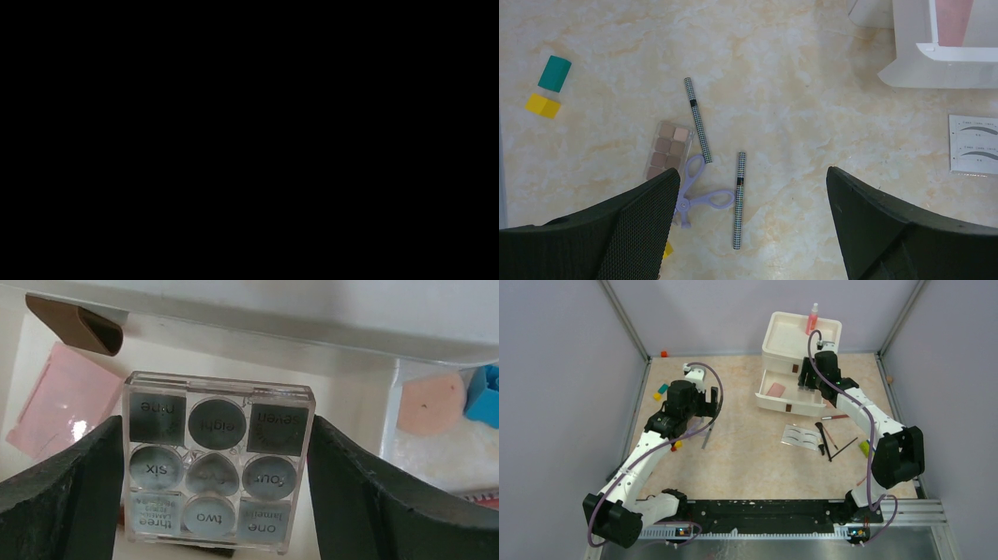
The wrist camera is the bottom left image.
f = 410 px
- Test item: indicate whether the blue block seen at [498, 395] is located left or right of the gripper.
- Relative to the gripper, the blue block seen at [498, 395] is on the right.
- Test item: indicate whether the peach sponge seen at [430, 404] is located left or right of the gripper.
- Relative to the gripper, the peach sponge seen at [430, 404] is on the right.
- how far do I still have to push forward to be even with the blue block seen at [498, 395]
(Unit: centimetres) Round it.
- The approach depth from the fingertips to the blue block seen at [498, 395] is about 8 cm.
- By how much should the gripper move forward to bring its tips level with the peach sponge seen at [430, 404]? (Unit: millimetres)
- The forward offset of the peach sponge seen at [430, 404] from the gripper's fingertips along the gripper's pointing direction is 89 mm.
